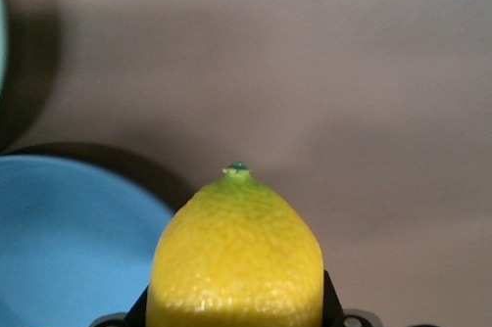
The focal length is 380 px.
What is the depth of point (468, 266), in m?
0.272
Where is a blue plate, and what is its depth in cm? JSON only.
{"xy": [56, 234], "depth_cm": 24.0}
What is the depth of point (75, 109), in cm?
21.8
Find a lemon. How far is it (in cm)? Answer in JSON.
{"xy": [235, 295], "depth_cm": 10.1}
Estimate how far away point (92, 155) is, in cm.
22.9
